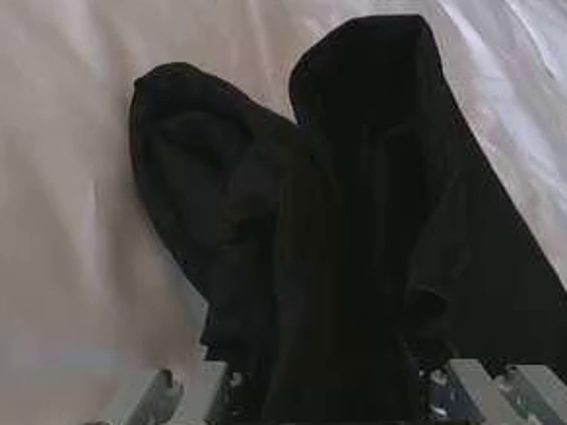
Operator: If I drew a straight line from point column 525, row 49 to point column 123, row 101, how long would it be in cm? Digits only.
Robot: 81
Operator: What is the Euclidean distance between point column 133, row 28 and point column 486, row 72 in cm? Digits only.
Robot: 53
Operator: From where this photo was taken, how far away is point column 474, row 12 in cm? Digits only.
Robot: 89
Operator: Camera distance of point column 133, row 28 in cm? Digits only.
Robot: 29
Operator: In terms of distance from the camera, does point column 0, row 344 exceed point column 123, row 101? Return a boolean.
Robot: false
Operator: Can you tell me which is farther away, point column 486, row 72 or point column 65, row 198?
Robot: point column 486, row 72
